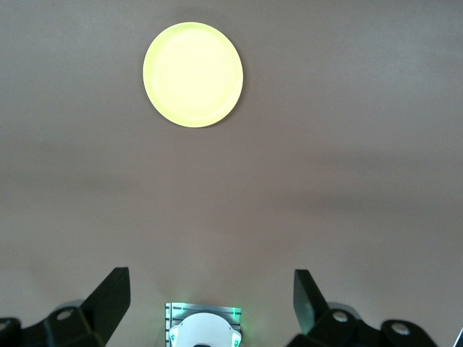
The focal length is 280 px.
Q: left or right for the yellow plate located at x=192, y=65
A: Left.
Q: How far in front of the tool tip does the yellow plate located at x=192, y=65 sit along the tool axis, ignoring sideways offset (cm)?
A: 38.5cm.
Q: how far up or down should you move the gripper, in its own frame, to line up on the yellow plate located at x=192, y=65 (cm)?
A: 22.0cm up.
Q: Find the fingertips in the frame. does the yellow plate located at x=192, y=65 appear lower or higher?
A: Higher.
